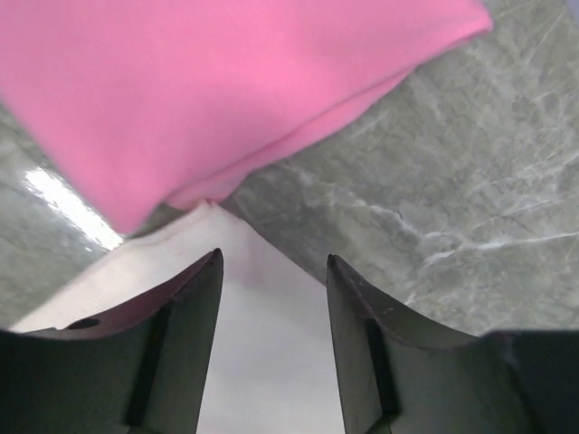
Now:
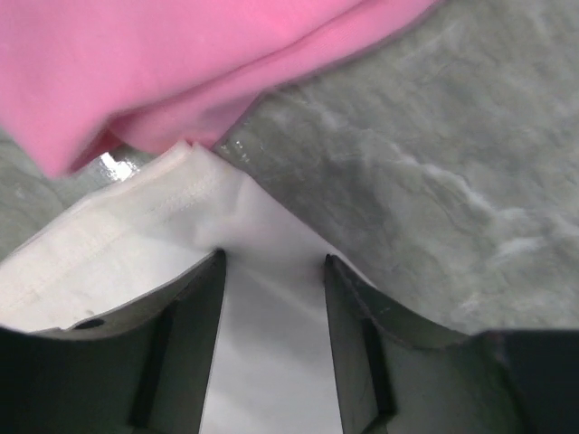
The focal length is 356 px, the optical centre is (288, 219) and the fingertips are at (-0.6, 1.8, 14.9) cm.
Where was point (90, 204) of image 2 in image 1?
[129, 248]
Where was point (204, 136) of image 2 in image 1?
[218, 196]
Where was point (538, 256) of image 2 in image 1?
[451, 264]
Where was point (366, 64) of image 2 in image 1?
[330, 140]
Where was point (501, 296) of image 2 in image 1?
[430, 295]
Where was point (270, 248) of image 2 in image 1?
[262, 274]
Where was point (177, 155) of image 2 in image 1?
[199, 210]
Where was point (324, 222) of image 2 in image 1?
[304, 251]
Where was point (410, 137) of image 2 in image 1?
[361, 188]
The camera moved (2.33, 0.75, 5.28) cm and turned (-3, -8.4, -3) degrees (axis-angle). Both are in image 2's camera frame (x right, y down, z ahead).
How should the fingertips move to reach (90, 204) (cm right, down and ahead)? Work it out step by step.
Same point in image 1: (129, 248)
Lens distortion: small
Without the rotation = (129, 248) rotated by (3, 8.4, 3) degrees = (188, 222)
Shift in x = 188 − 90 = 98 px
Pixels from centre = 188 − 288 = -100 px
Depth = (focal length × move right − pixels from centre × move ahead) / shift = (356 × 2.33 − (-100) × 5.28) / 98 = (829.48 − (-528)) / 98 = 1357.48 / 98 = 13.9 cm
Right of the camera = (x − centre x) × depth / focal length = (90 − 288) × 13.9 / 356 = -7.7 cm
Down from the camera = (y − centre y) × depth / focal length = (204 − 219) × 13.9 / 356 = -0.6 cm
From the fingertips = (right, down, depth) − fingertips = (-7.7, -0.6, 13.9) − (-0.6, 1.8, 14.9) = (-7.1, -2.4, -1.0) cm
Between the fingers? no
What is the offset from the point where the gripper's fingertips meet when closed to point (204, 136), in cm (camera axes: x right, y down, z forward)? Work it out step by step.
Same point in image 1: (218, 196)
Lens distortion: small
Without the rotation = (218, 196) rotated by (3, 8.4, 3) degrees = (273, 176)
Shift in x = 273 − 204 = 69 px
Pixels from centre = 273 − 288 = -15 px
Depth = (focal length × move right − pixels from centre × move ahead) / shift = (356 × 2.33 − (-15) × 5.28) / 69 = (829.48 − (-79.2)) / 69 = 908.68 / 69 = 13.2 cm
Right of the camera = (x − centre x) × depth / focal length = (204 − 288) × 13.2 / 356 = -3.1 cm
Down from the camera = (y − centre y) × depth / focal length = (136 − 219) × 13.2 / 356 = -3.1 cm
From the fingertips = (right, down, depth) − fingertips = (-3.1, -3.1, 13.2) − (-0.6, 1.8, 14.9) = (-2.5, -4.9, -1.7) cm
Between the fingers? no
